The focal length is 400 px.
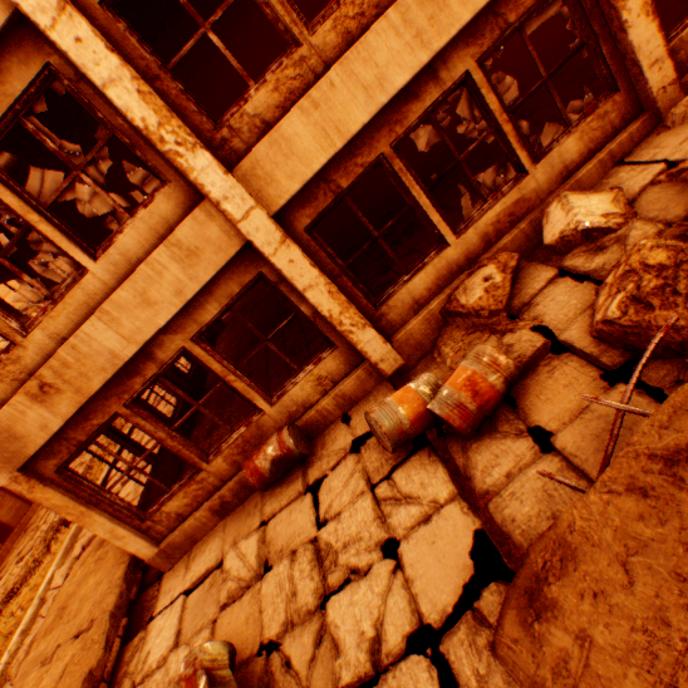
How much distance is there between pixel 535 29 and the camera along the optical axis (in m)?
11.7

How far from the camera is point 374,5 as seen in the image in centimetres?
448

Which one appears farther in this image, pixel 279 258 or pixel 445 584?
pixel 279 258

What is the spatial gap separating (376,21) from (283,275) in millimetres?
3038

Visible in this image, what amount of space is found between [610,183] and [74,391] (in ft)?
24.8

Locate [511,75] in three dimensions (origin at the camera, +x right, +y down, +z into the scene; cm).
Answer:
(484, -776, 1176)

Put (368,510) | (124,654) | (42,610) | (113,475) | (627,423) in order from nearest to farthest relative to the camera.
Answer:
(627,423) < (368,510) < (124,654) < (42,610) < (113,475)

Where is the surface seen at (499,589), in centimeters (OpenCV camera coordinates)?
(113, 180, 296)

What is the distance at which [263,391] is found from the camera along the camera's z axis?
603 cm

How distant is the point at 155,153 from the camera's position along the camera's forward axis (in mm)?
4583

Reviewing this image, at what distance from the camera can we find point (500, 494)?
373 cm

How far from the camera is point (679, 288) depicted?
10.7 feet

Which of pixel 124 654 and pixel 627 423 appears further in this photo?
pixel 124 654

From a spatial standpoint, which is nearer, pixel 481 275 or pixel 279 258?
pixel 279 258

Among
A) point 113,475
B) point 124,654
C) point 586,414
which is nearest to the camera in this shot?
point 586,414

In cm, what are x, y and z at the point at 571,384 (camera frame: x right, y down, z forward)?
(220, 40, 392)

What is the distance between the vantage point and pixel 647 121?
5.43 m

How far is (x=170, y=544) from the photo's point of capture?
21.3ft

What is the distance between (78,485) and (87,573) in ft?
9.42

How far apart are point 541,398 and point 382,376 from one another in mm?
2462

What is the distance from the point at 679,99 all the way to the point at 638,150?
0.80m

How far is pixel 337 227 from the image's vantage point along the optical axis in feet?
41.6

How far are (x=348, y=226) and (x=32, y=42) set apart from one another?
30.5 ft
